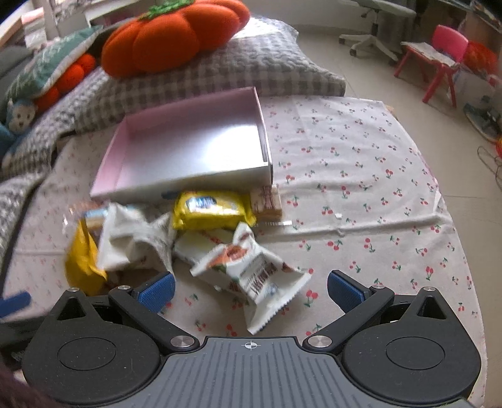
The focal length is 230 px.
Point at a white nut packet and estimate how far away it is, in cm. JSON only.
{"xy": [241, 265], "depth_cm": 20.5}
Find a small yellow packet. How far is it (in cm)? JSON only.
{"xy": [197, 210], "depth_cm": 24.4}
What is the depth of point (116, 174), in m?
0.341
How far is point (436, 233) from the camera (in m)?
0.240
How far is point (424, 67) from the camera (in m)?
1.075
